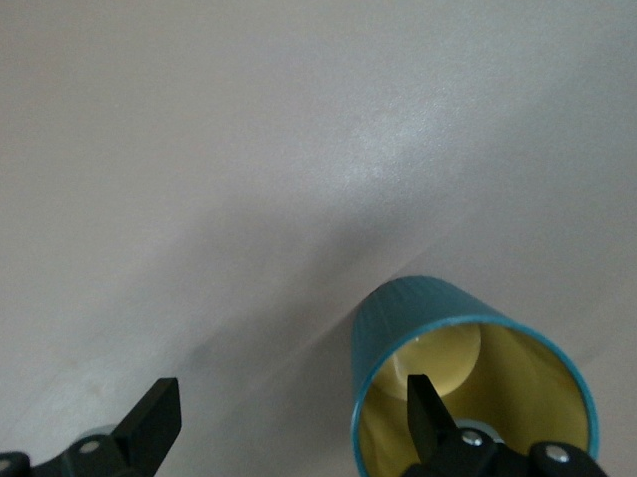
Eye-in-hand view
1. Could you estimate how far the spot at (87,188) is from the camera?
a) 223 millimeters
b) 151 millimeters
a)
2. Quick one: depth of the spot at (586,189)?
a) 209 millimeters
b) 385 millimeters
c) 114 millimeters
a)
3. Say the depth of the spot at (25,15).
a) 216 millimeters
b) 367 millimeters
a)
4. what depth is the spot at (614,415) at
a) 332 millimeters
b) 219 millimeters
b)
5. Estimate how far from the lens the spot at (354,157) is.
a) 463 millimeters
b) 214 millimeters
b)
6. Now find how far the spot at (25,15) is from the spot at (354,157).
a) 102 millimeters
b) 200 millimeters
b)
